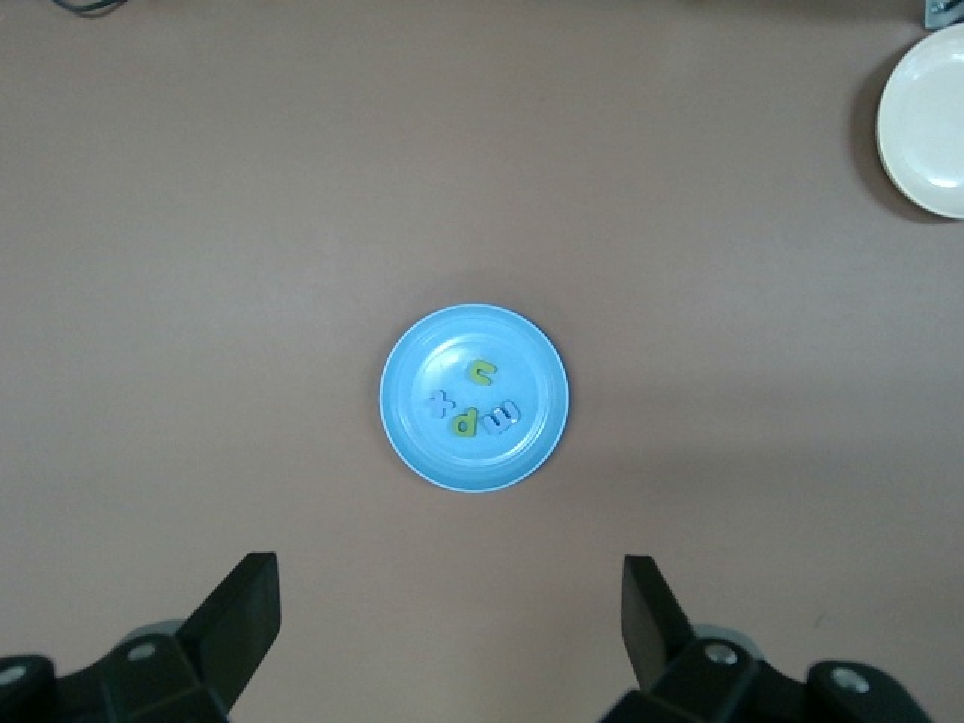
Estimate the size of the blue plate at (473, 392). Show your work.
Physical size ≈ 19.9 cm
Opposite edges: (380, 398), (568, 398)
Size in pixels = 568 - 380 = 188 px
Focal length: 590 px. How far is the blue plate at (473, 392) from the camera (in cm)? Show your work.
Distance from the camera = focal length × physical size / size in pixels = 590 × 19.9 / 188 = 62.5 cm
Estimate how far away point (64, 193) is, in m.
0.630
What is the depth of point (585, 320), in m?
0.639
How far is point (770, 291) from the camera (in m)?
0.638
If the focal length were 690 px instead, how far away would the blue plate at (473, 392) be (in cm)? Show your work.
Distance from the camera = focal length × physical size / size in pixels = 690 × 19.9 / 188 = 73.0 cm
